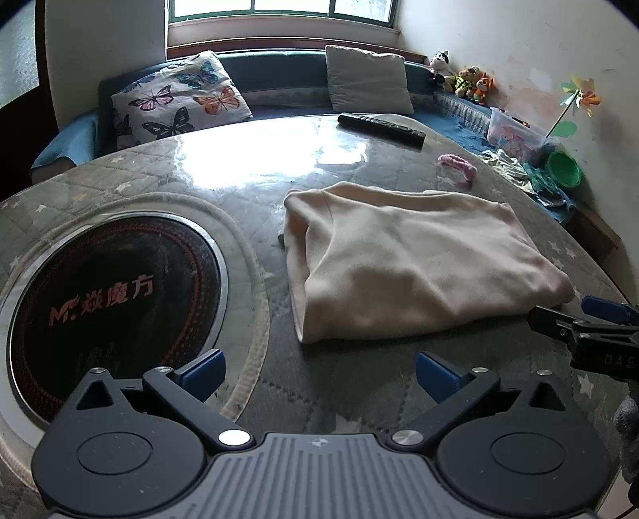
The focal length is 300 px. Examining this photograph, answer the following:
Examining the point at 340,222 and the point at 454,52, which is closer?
the point at 340,222

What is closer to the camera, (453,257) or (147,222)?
(453,257)

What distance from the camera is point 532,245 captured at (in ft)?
0.914

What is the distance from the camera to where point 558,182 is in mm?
1206

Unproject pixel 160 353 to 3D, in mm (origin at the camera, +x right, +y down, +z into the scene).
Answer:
(-110, 50, 179)

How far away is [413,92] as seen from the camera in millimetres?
1787

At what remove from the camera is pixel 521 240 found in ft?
0.876

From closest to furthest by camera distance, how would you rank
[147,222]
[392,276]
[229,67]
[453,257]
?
[392,276]
[453,257]
[147,222]
[229,67]

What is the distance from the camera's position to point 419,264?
0.740 ft

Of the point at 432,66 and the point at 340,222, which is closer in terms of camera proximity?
the point at 340,222

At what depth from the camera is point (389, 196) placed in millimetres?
278

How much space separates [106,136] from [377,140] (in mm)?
1479

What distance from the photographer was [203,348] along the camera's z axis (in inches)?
7.35

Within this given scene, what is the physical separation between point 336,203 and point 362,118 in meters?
0.332

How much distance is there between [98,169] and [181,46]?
1767 mm

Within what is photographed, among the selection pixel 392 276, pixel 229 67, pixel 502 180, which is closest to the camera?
pixel 392 276

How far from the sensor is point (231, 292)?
0.715ft

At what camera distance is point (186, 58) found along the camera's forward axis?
1.137 metres

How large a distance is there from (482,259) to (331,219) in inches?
5.32

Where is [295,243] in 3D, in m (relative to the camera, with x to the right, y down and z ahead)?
(-0.021, -0.031, 0.241)

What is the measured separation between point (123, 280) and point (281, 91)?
172.9cm

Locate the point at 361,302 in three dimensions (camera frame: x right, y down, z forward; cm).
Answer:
(2.6, 1.4, 19.2)

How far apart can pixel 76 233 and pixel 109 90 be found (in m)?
1.527
